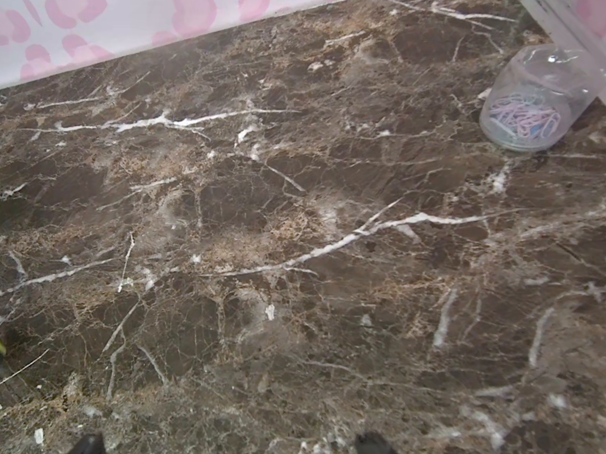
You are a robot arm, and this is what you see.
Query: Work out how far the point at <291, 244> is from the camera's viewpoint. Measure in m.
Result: 0.294 m
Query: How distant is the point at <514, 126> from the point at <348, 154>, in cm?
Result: 12.3 cm
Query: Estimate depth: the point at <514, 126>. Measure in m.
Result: 0.324 m
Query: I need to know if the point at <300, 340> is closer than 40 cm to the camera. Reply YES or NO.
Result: YES
